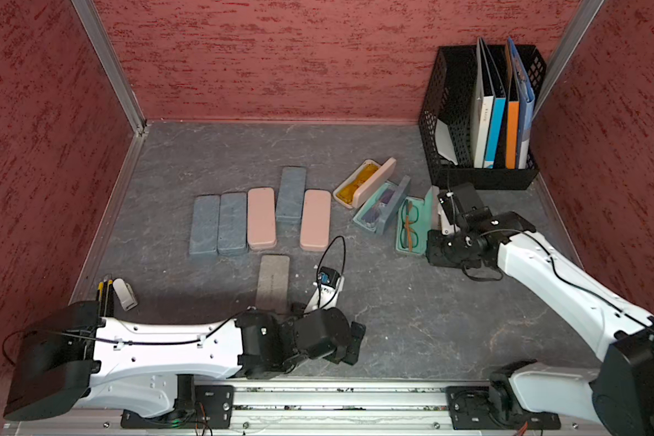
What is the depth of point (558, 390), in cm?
55.5
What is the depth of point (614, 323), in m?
0.443
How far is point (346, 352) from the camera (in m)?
0.676
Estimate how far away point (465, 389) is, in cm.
76.8
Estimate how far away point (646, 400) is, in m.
0.406
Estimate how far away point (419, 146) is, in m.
1.183
